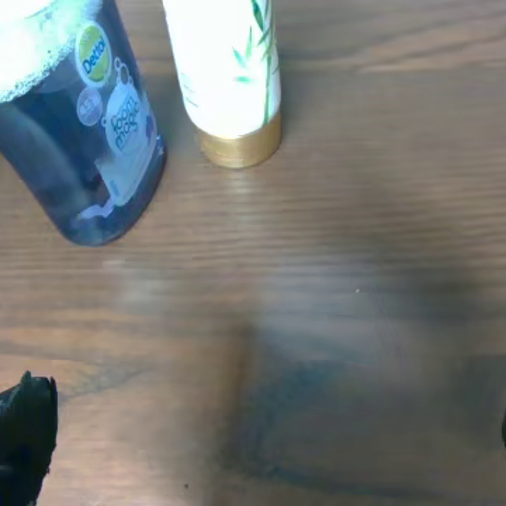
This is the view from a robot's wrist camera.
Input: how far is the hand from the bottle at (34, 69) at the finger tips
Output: 137 mm
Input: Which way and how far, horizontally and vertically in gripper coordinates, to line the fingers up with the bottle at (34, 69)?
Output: left 82 mm, up 64 mm
